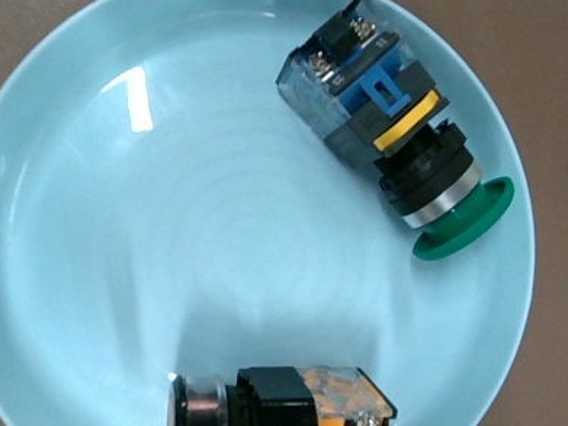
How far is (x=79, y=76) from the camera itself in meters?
0.183

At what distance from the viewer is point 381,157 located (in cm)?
17.4

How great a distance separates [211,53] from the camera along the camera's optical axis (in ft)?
0.629

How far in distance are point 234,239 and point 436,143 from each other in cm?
7.4

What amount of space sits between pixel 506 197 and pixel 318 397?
0.085 m

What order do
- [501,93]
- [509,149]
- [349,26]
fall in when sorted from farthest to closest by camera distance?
[501,93] > [509,149] > [349,26]

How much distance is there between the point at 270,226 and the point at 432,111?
67 mm

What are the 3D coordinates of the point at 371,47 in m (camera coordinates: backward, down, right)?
(-0.164, -0.047, 0.025)

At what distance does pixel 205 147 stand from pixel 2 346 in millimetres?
91

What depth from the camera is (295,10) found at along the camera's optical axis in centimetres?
18.7

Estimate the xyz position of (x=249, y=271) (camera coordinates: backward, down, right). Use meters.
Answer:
(-0.196, 0.020, -0.012)

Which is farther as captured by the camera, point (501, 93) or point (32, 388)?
point (501, 93)

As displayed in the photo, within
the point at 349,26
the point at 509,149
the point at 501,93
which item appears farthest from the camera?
the point at 501,93

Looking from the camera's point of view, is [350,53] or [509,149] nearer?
[350,53]

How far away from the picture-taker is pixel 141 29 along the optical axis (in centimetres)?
18.4

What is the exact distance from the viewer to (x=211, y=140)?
19.4 cm

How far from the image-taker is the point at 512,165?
0.185 m

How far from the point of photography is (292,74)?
173mm

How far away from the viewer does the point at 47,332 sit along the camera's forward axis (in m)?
0.187

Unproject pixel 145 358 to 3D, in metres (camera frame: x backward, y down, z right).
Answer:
(-0.192, 0.050, -0.047)

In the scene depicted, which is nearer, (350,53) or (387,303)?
(350,53)

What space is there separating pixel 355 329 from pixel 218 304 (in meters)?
0.050

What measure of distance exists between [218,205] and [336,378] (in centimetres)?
7.1
